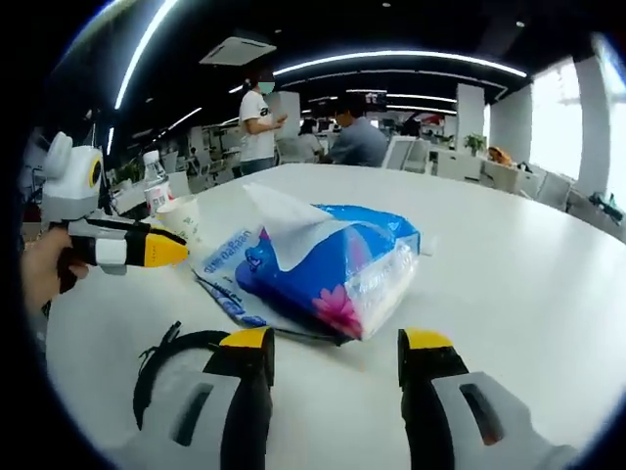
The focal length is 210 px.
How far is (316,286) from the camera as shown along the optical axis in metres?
0.141

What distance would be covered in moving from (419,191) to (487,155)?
9.019ft

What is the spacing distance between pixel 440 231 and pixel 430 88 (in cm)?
583.0

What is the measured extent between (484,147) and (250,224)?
11.063 feet

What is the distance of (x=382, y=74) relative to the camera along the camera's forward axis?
4.047 meters

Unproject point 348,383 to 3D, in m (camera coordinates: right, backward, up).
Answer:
(0.012, -0.124, -0.104)

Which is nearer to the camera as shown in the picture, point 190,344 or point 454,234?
point 190,344

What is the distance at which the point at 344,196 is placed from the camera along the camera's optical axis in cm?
49.0

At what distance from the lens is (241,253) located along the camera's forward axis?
0.255 meters

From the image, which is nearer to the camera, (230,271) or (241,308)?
(241,308)

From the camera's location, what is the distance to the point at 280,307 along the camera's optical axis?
180 millimetres

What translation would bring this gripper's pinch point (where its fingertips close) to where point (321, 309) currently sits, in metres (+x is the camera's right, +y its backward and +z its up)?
(-0.019, -0.009, 0.007)

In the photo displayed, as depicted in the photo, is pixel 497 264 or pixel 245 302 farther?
pixel 497 264

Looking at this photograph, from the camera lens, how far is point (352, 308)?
0.126 metres

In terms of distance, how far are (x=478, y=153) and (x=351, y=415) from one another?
3163mm

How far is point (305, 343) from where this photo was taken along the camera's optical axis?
155 millimetres

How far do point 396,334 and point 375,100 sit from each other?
10.939 ft

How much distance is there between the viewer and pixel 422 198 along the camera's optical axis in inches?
18.96

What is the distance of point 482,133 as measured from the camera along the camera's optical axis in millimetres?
3700

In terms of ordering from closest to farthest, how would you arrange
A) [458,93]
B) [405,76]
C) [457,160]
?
[457,160] < [458,93] < [405,76]

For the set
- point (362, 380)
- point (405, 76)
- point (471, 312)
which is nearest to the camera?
point (362, 380)

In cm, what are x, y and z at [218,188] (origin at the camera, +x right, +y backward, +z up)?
(-41.6, -66.6, 18.5)

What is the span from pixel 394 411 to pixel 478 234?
1.097ft

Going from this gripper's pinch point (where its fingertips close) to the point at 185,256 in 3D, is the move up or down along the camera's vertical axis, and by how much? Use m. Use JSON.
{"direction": "up", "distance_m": 0.039}

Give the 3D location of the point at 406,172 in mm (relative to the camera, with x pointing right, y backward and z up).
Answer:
(300, -771, 266)

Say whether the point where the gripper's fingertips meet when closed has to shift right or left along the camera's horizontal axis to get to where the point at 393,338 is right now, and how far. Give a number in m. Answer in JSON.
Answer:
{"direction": "right", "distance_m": 0.041}

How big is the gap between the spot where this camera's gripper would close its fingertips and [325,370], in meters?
0.047
